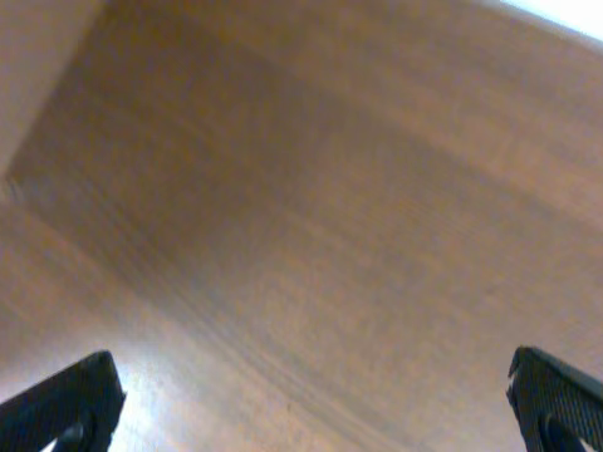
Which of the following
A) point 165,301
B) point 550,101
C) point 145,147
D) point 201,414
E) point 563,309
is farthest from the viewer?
point 145,147

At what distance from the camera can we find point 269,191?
16.21 inches

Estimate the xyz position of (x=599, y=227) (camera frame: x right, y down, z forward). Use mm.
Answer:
(254, 2, 332)

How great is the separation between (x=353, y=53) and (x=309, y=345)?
0.956ft

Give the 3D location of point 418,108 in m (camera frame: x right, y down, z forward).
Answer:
(0.113, -0.112, 0.385)

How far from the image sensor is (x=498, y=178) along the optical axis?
358 millimetres

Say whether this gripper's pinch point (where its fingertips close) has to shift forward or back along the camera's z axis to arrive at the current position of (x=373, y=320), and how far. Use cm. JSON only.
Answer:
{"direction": "forward", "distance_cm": 27.3}

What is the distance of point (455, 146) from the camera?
1.219 feet

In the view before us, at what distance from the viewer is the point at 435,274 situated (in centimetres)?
36.0

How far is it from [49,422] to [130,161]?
425 millimetres

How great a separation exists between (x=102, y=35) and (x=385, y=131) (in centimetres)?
35.9

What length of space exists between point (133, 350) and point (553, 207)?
16.73 inches

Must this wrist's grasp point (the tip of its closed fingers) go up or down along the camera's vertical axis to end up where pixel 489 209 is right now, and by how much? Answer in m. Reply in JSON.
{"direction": "up", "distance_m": 0.049}

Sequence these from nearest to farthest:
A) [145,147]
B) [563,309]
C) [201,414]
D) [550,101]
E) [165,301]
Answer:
[563,309], [550,101], [201,414], [165,301], [145,147]

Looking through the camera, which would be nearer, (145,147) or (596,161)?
(596,161)

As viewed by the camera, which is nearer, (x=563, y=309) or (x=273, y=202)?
(x=563, y=309)

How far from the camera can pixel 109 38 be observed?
0.490m

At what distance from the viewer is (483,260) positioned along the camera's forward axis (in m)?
0.352

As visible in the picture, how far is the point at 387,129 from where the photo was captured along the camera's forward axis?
15.35 inches

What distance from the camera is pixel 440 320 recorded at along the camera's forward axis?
35.4cm

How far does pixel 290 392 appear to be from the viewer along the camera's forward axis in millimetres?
378

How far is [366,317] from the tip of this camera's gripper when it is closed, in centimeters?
28.5

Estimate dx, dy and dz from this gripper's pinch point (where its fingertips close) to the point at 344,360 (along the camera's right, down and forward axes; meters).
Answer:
(0.036, 0.089, 0.275)

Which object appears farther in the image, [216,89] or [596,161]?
[216,89]

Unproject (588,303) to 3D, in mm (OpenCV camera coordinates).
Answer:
(240, 65, 326)

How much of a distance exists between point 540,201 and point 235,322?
11.90 inches

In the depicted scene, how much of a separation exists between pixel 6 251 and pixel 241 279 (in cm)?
29.2
